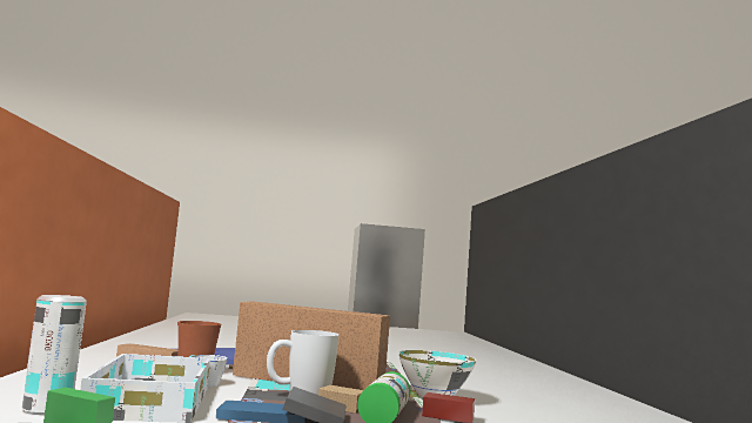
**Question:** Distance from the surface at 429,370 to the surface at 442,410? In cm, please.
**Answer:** roughly 9.4 centimetres

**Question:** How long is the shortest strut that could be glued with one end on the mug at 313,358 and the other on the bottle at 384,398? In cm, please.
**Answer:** roughly 6.8 centimetres

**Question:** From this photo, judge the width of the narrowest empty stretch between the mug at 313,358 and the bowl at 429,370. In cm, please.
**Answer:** roughly 10.7 centimetres

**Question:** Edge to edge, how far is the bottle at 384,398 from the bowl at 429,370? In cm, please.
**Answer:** roughly 2.6 centimetres

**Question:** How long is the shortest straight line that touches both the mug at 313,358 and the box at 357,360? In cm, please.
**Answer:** roughly 3.1 centimetres

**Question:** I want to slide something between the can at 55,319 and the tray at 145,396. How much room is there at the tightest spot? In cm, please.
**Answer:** roughly 1.6 centimetres

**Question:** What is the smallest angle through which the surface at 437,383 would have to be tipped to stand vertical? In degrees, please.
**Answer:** roughly 33°

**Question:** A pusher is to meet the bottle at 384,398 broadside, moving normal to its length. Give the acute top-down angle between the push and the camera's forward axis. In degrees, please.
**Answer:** roughly 78°

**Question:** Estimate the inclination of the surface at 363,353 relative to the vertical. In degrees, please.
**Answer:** roughly 0°

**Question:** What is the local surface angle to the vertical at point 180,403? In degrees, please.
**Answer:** roughly 0°

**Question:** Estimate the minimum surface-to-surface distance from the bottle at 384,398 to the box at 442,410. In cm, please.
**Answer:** roughly 2.0 centimetres

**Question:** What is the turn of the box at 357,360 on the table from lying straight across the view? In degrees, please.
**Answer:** roughly 19°

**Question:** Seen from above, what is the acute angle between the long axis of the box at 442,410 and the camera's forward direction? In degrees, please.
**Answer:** roughly 75°

